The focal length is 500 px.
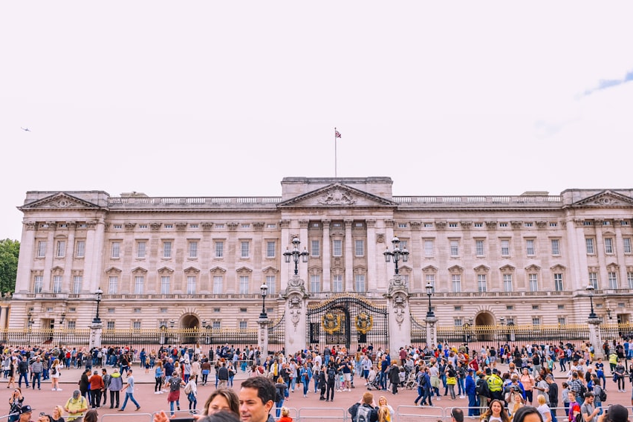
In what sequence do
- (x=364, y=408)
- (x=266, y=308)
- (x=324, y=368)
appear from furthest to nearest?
1. (x=266, y=308)
2. (x=324, y=368)
3. (x=364, y=408)

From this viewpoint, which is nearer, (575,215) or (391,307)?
(391,307)

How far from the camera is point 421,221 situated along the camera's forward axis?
2354 inches

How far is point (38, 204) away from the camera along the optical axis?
192ft

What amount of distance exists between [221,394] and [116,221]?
197ft

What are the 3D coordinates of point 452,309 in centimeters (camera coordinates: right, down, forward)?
(1555, 1129, 5690)

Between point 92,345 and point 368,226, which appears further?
point 368,226

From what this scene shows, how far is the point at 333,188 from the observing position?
58386 millimetres

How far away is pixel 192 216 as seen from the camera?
60.2 metres

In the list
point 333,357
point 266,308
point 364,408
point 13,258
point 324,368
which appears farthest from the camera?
point 13,258

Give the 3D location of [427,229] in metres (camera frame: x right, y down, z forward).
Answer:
(13.34, 2.29, 59.71)

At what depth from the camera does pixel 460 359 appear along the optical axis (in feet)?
87.3

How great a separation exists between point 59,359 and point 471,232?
145 feet

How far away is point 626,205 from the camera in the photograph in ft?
190

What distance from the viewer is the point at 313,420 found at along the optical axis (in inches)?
609

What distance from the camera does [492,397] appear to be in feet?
55.0

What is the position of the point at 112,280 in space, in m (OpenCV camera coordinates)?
(-23.63, 8.08, 58.92)

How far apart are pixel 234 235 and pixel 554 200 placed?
38842 mm

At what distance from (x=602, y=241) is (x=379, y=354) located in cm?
3964

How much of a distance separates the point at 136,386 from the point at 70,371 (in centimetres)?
1024

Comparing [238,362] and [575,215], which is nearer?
[238,362]

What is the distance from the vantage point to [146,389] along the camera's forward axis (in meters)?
25.8

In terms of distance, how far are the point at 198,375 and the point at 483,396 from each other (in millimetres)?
17733
